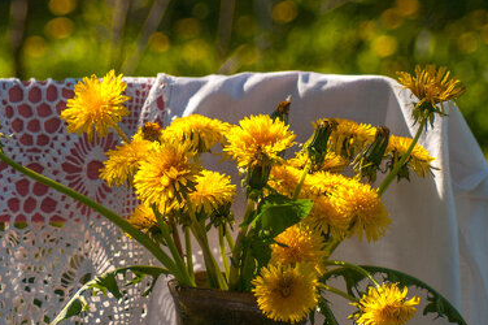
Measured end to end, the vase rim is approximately 0.10 m.
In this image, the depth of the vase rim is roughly 1.31 m.
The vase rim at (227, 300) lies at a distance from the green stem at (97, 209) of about 0.12 m.
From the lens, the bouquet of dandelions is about 1.25 m away.
